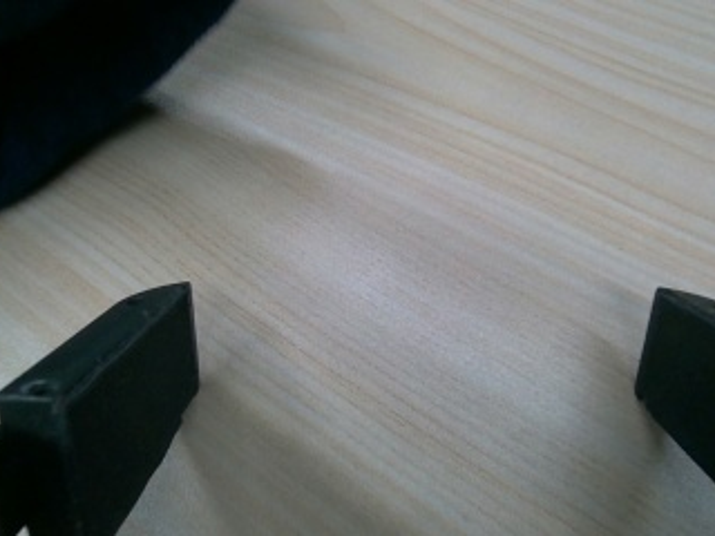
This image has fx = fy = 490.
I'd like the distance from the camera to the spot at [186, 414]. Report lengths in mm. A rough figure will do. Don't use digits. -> Ninety-eight millimetres
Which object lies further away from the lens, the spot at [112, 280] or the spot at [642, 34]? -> The spot at [642, 34]
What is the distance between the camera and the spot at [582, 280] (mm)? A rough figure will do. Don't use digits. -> One hundred ten millimetres
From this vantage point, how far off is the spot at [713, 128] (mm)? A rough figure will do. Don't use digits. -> One hundred twenty-nine millimetres
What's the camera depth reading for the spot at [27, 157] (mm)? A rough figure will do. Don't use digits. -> One hundred twenty-five millimetres
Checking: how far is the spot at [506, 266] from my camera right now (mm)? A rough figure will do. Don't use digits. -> One hundred twelve millimetres
